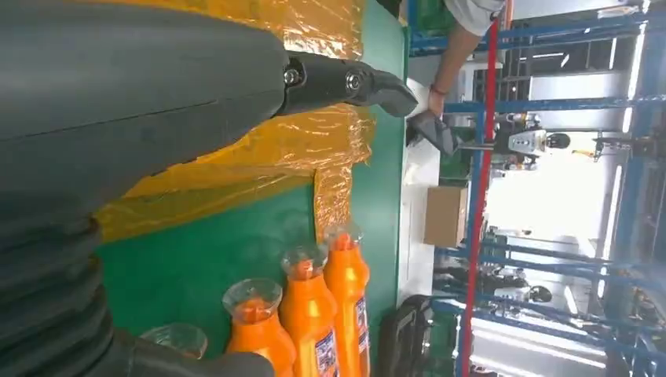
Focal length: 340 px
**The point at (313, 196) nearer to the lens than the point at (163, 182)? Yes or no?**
no

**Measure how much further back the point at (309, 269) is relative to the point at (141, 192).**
0.153 m

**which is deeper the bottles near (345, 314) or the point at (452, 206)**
the point at (452, 206)

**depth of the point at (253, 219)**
0.390 m

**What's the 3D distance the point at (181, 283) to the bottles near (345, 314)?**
0.258 m

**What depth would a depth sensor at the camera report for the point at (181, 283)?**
0.311 m

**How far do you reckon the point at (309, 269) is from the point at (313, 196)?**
0.115 m

